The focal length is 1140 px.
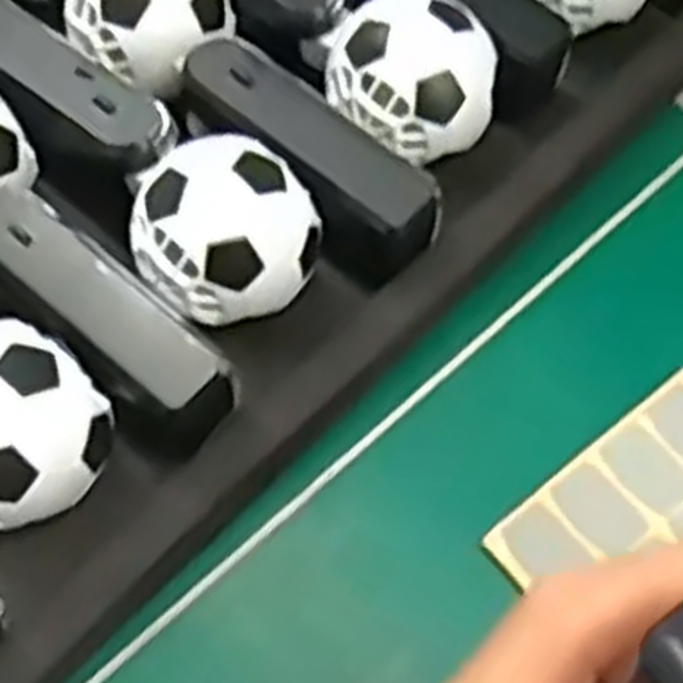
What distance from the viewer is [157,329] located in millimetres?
363

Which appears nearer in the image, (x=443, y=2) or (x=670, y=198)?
(x=443, y=2)

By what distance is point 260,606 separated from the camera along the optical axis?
385 millimetres

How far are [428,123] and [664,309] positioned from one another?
120 mm

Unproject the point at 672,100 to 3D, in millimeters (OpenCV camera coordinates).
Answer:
(141, -103, 480)

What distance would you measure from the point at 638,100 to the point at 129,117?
20.3 centimetres

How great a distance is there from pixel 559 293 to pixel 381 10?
12.7cm

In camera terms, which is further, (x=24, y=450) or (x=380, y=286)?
(x=380, y=286)

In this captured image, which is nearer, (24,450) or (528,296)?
(24,450)

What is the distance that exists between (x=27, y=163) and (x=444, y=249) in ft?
0.51

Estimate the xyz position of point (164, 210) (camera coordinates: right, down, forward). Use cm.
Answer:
(-5.8, -4.3, 37.4)

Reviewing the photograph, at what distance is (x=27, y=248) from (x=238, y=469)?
102 millimetres

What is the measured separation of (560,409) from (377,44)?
0.490ft

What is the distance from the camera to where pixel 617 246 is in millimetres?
449

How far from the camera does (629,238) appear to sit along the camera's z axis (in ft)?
1.48

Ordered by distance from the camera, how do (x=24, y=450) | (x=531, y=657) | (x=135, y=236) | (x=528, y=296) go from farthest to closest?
(x=528, y=296)
(x=135, y=236)
(x=24, y=450)
(x=531, y=657)

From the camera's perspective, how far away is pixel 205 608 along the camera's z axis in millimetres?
382

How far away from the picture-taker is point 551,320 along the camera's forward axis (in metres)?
0.44

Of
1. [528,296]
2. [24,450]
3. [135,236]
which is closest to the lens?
[24,450]

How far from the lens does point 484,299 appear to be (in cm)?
43.9

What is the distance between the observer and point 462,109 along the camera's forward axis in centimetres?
41.0

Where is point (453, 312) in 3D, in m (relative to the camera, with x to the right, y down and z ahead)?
(0.043, -0.011, 0.435)

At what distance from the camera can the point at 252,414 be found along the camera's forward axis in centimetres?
38.5
